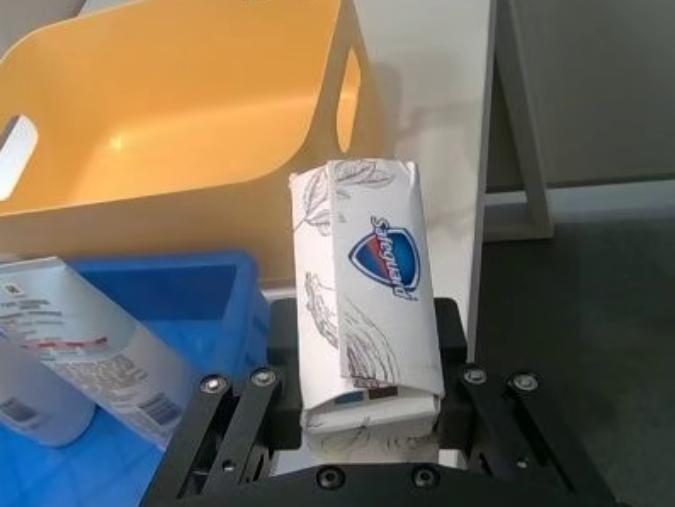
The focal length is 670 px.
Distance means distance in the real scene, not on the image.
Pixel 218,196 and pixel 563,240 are 117.9 cm apart.
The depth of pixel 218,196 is 39.9 cm.
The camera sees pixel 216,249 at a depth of 45.1 cm.
